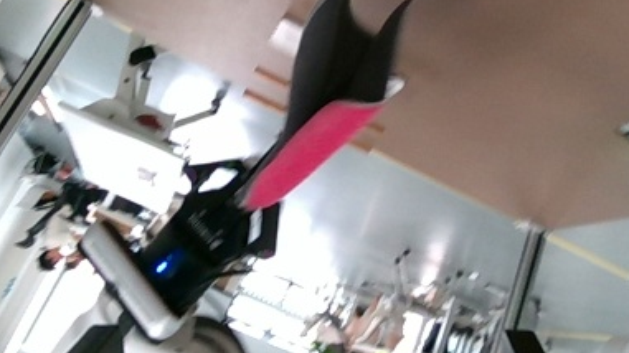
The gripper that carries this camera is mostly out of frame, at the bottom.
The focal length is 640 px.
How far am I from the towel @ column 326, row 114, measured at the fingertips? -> 0.379 m
